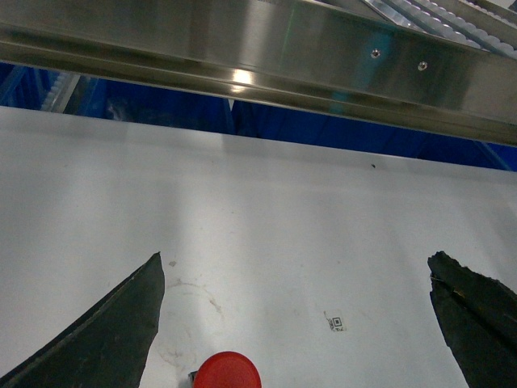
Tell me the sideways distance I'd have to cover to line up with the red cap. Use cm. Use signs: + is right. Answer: -2.9
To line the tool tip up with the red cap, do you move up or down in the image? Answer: down
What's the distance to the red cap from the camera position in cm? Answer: 18.0
